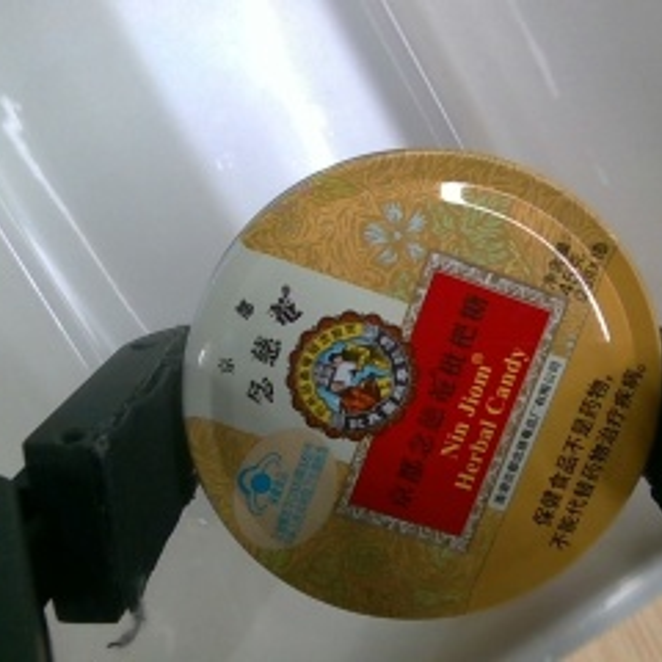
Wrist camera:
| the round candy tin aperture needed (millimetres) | 62 |
